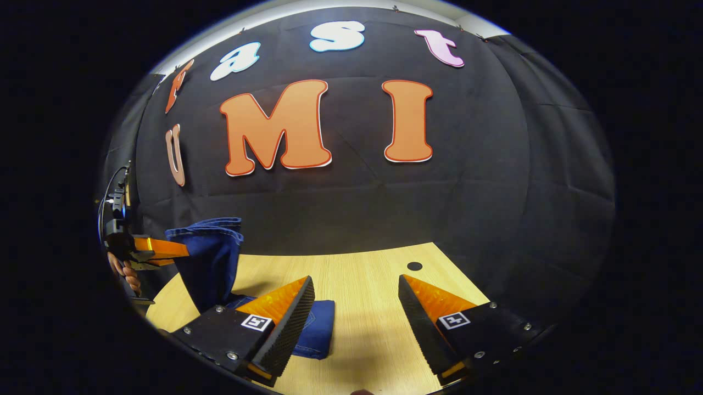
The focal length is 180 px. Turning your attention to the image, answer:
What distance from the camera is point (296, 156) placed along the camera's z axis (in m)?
0.502

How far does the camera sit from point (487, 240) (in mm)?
618

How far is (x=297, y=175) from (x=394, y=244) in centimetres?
48.1

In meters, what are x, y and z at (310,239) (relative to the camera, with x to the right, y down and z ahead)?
(-0.164, 0.163, 0.645)

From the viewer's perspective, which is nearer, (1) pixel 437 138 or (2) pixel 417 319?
(2) pixel 417 319

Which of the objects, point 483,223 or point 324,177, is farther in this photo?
point 483,223

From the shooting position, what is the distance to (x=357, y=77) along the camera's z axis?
40.7 cm

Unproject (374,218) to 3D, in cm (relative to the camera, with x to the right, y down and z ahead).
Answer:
(7.9, 6.8, 62.5)

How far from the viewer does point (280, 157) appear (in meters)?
0.500

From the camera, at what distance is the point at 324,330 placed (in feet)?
1.014

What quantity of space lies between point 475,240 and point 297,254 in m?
0.796

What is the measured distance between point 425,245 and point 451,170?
37.1 cm

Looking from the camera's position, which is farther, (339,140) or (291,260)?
(291,260)

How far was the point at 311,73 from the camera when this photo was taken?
39.1 centimetres

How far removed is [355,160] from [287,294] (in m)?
0.478

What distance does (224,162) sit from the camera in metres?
0.483

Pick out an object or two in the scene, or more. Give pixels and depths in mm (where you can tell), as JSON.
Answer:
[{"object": "black cloth wall", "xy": [351, 208], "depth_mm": 600}, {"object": "table", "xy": [373, 285], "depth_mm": 488}, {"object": "jeans", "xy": [317, 329], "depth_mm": 312}, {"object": "lifted denim", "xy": [211, 258]}]

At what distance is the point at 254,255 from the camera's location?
2.190ft
